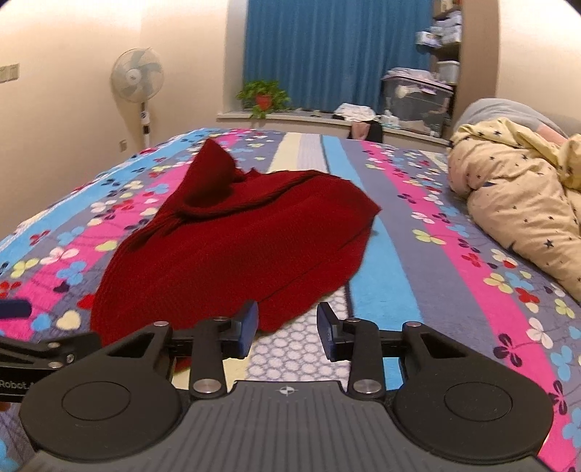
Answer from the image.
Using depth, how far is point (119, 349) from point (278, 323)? 0.249 meters
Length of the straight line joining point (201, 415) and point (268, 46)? 2.852 meters
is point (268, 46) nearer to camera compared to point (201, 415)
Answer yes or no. no
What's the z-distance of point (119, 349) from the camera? 0.069 meters
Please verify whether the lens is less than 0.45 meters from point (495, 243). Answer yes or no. no
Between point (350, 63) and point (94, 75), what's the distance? 2.196 meters
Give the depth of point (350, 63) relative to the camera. 2.132 meters
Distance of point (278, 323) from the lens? 0.306 meters
